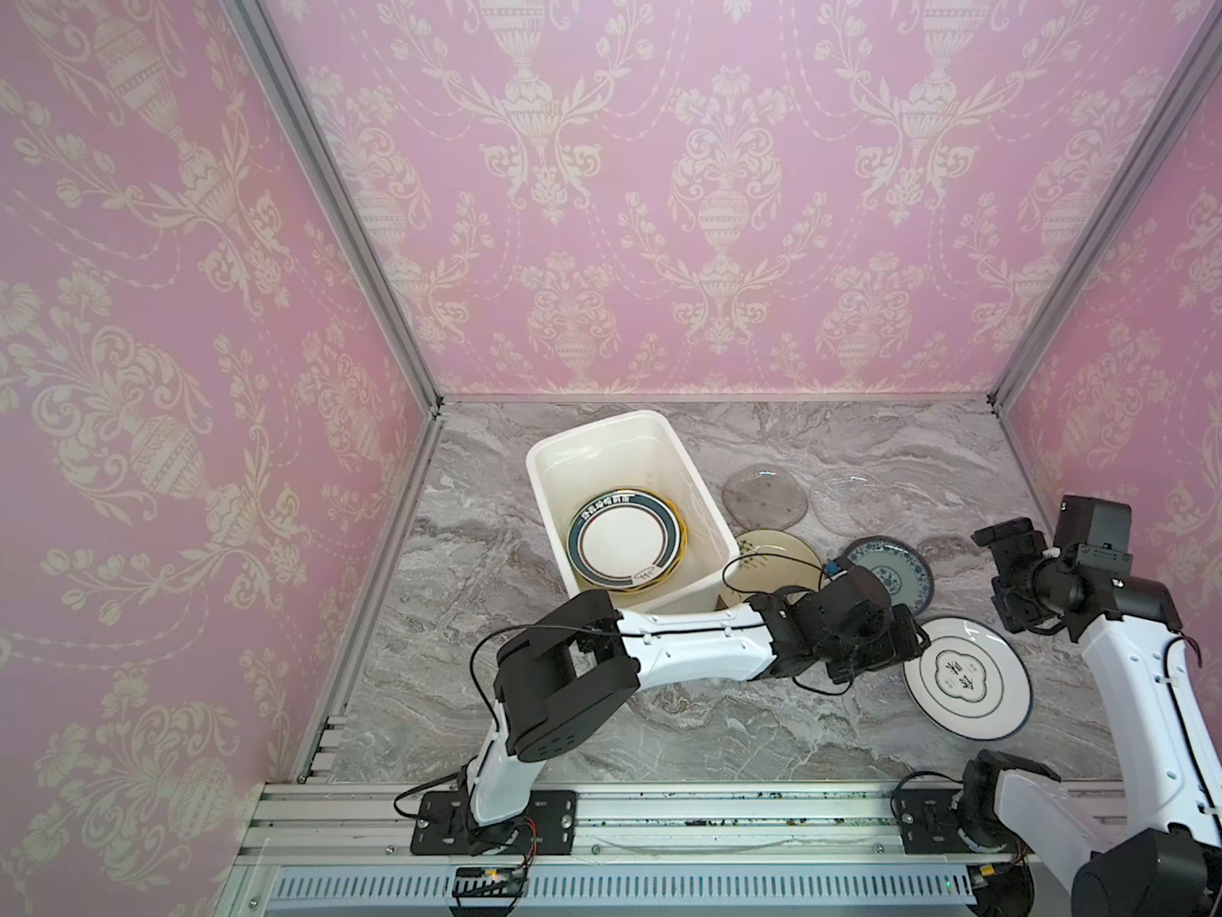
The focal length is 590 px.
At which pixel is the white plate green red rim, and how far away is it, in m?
(623, 539), 0.983 m
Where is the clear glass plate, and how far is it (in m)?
(759, 496), 1.082 m
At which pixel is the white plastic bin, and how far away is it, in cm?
(634, 520), 99.8 cm
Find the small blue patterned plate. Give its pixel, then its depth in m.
(910, 577), 0.974 m
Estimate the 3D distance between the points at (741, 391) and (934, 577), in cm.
53.5
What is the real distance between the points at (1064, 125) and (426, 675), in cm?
122.5
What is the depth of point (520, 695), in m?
0.48
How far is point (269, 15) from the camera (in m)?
0.76
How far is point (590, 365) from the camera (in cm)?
120.9
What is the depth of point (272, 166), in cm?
81.0
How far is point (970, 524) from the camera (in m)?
1.05
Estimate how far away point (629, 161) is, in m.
0.90
